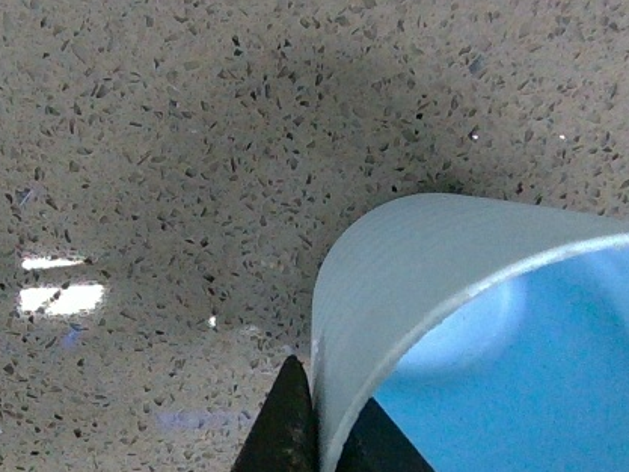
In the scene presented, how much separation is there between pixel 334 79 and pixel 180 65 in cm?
3.8

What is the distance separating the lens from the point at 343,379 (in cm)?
8.1

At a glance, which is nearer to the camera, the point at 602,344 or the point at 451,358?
the point at 602,344

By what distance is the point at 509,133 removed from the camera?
16.8 centimetres

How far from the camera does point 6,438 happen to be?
146 millimetres

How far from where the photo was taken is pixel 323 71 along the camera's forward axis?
154 millimetres

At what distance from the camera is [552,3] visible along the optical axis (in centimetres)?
16.6

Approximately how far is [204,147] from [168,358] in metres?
0.056

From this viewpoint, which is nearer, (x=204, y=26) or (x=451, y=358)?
(x=204, y=26)

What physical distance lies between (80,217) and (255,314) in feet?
0.168

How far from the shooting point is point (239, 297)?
15.7 centimetres

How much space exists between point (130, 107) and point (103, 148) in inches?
0.47

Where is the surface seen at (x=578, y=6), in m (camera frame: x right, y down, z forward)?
(0.068, -0.060, 0.169)

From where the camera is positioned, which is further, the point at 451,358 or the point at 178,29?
the point at 451,358

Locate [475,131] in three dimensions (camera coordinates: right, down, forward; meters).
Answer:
(0.042, -0.027, 0.166)

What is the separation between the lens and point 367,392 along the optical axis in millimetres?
73

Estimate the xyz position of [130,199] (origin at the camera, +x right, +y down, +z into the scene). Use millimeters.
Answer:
(-46, -9, 147)

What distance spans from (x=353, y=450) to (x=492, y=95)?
119mm

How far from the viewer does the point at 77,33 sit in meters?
0.139

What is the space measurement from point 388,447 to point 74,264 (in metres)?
0.100

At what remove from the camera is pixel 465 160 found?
0.166 meters
